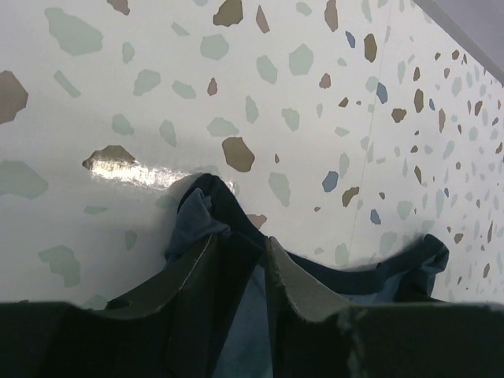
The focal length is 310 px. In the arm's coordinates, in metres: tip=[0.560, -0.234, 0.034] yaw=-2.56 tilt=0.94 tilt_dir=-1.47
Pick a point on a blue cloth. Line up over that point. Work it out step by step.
Blue cloth: at (209, 208)
Spot straight below the gripper: (238, 241)
Offset right in the picture ≈ -0.013 m
Offset up in the picture ≈ 0.016 m
Picture right, in the arm's axes = (cos(yaw), sin(yaw)) = (cos(-2.56), sin(-2.56)) = (-0.836, -0.549)
Picture up, in the arm's axes = (-sin(yaw), cos(yaw)) = (0.549, -0.836)
Move = offset right × picture right + offset up × picture up = -0.013 × (-0.836, -0.549) + 0.016 × (0.549, -0.836) = (0.020, -0.006) m
New position = tip + move = (0.560, -0.234) + (0.020, -0.006) = (0.580, -0.240) m
Length of the move = √(0.020² + (-0.006)²) = 0.021 m
Lined up before moving (within 0.02 m)? 0.021 ≥ 0.02, so no
